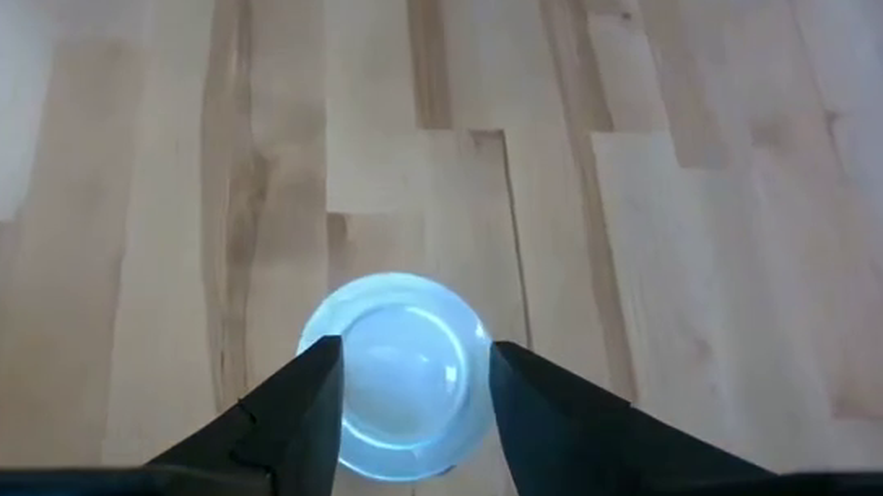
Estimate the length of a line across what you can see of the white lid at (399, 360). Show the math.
Actual span ≈ 4.7 cm
Edge pixels: (367, 276), (443, 473)
Span in pixels = √((443 − 367)² + (473 − 276)²) = 211 px
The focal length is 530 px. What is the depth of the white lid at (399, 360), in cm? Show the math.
Depth = focal length × actual span / span in pixels = 530 × 4.7 / 211 = 11.8 cm
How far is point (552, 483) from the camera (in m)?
0.079
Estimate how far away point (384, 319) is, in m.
0.118
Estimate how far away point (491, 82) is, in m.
0.268
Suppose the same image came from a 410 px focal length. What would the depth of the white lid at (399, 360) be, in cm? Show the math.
Depth = focal length × actual span / span in pixels = 410 × 4.7 / 211 = 9.1 cm
